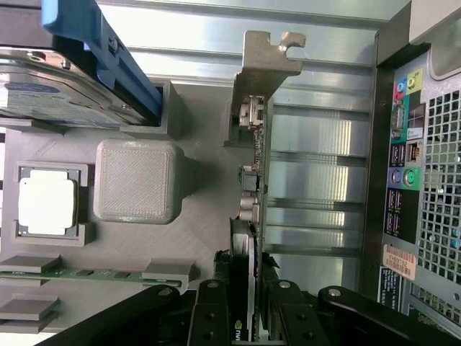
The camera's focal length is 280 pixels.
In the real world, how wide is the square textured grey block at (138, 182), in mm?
approx. 30 millimetres
